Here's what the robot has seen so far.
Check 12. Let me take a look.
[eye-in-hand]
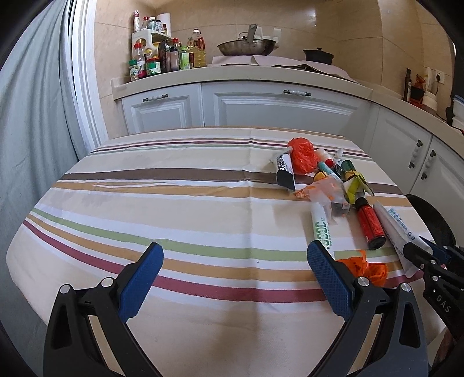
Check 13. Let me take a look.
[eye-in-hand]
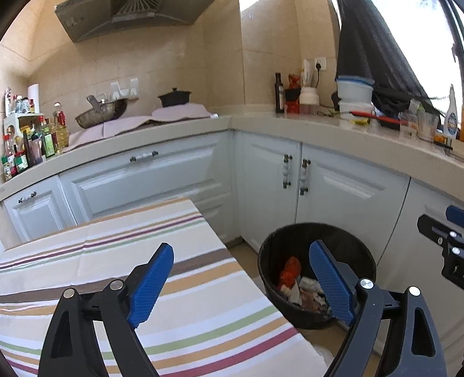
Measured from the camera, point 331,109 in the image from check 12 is 0.642 m away.
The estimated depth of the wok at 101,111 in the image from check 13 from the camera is 0.668 m.
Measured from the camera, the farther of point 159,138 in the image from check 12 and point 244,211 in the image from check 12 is point 159,138 in the image from check 12.
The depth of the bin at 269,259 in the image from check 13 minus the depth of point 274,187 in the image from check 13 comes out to -0.282 m.
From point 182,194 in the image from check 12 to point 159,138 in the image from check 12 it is 0.260 m.
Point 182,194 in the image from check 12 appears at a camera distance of 0.227 m.
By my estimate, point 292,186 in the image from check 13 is 0.625 m from the camera.
